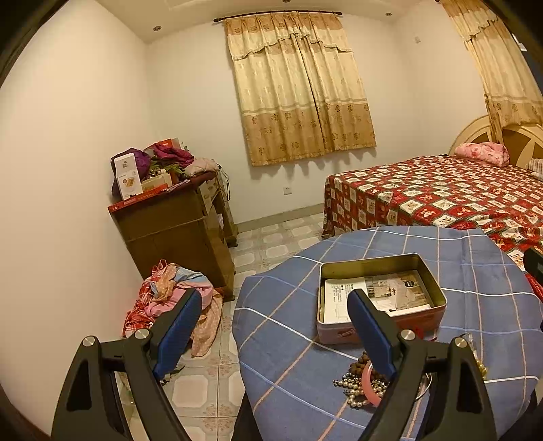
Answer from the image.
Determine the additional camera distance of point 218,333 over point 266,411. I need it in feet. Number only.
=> 2.9
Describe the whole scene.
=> This is a bedroom with pale walls, a tiled floor and patterned curtains hanging high up. A bed with a red and white patterned cover stands behind a cloth-covered surface holding an open box and some jewellery. On the left, a brown wooden cabinet has items piled on top, with a heap of cloth on the floor beside it.
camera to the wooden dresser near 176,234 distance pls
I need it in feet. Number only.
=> 3.7
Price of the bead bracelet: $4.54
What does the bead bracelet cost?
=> It costs $4.54.
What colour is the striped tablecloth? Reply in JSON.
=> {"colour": "blue"}
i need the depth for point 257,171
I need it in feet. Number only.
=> 7.2
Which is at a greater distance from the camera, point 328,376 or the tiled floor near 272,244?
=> tiled floor near 272,244
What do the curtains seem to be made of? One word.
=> Fabric
